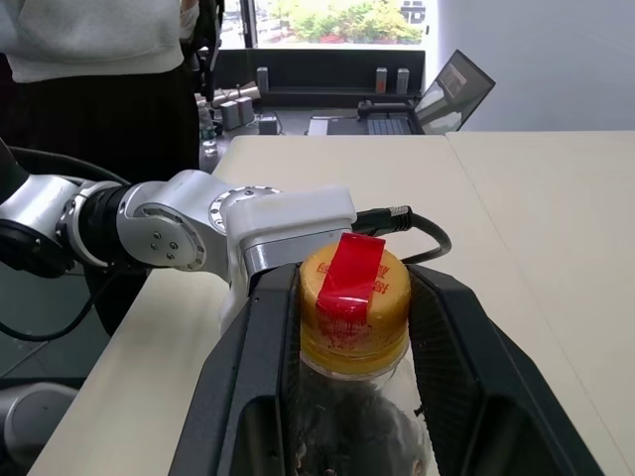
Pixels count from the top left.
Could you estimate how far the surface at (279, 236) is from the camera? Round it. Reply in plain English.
14cm, roughly.

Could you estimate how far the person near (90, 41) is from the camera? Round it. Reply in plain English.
68cm, roughly.

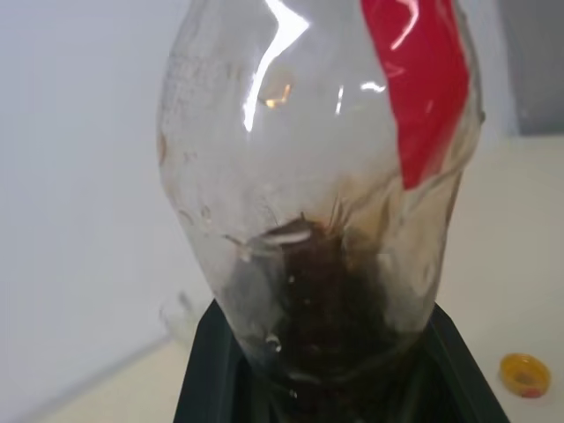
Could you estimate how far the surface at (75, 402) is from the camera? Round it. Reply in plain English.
42cm, roughly.

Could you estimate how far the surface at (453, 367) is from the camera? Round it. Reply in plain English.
7cm, roughly.

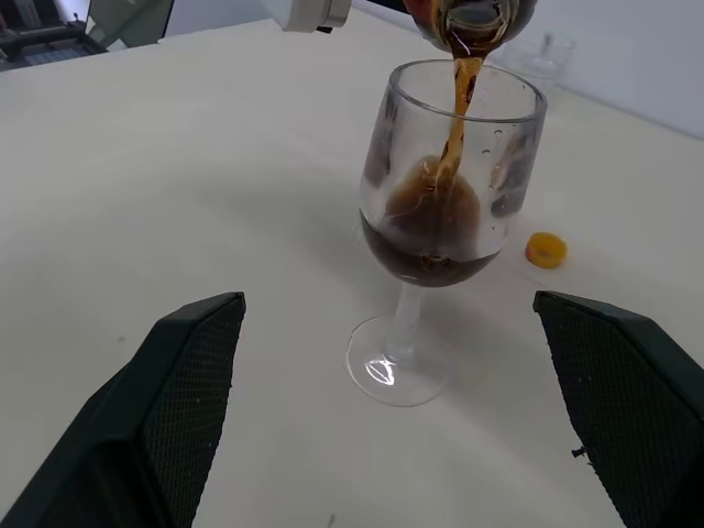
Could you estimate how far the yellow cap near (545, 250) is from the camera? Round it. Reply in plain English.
35cm, roughly.

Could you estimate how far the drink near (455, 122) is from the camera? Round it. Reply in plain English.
14cm, roughly.

